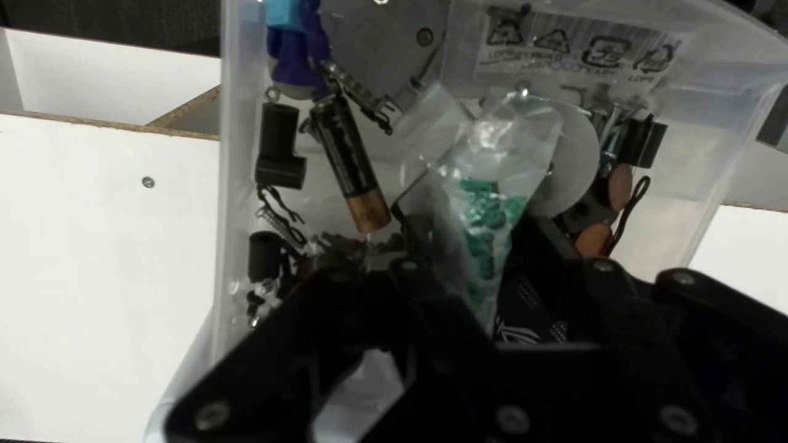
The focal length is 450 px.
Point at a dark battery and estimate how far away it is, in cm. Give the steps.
Pixel: (335, 127)
Opposite edges: (323, 97), (375, 230)
Size in the image = √((375 − 323)² + (230 − 97)²) = 143 px
True size ≈ 5.0 cm
Distance = focal length × true size / size in the image = 450 × 5.0 / 143 = 15.7 cm
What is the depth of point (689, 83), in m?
0.150
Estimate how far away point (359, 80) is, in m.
0.145
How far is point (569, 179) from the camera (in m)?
0.163
